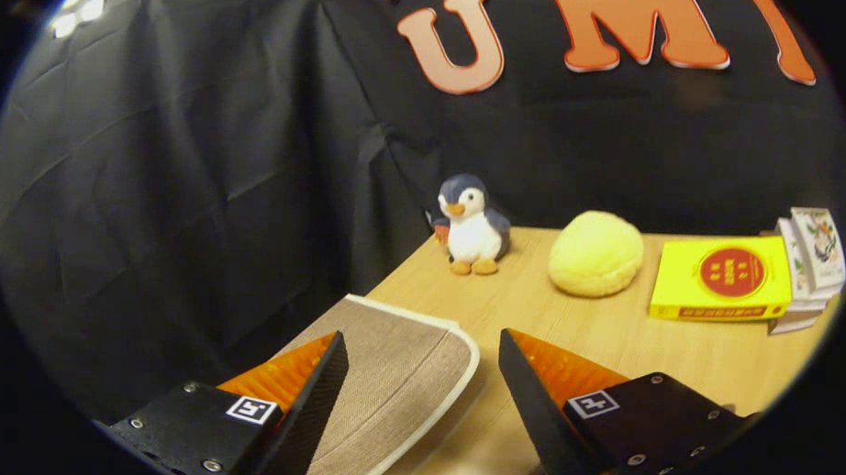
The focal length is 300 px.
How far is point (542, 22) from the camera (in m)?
0.507
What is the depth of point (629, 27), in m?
0.385
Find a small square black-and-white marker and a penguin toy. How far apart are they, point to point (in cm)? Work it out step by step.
Small square black-and-white marker: at (595, 403), depth ≈ 6.1 cm
Penguin toy: at (477, 234), depth ≈ 62.5 cm
Difference in the image plane ≈ 6.1 cm
Depth difference = 62.5 - 6.1 = 56.4 cm
Distance = sqrt(difference in the image plane^2 + depth difference^2) = sqrt(6.1^2 + 56.4^2) = 56.7 cm
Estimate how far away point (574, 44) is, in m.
0.495
